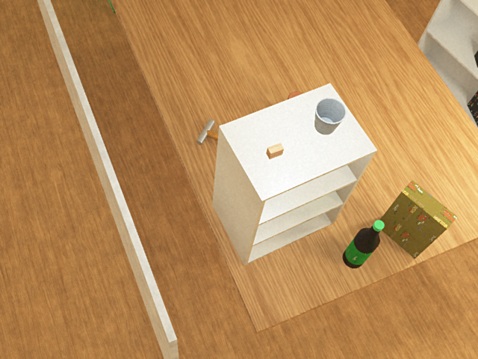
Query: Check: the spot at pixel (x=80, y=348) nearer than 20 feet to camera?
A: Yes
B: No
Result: A
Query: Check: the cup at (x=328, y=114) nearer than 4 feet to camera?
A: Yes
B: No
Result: B
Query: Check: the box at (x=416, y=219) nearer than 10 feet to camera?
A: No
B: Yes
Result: B
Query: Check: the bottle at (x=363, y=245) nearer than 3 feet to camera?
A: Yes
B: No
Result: B
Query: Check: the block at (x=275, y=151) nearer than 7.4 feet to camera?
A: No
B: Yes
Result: B
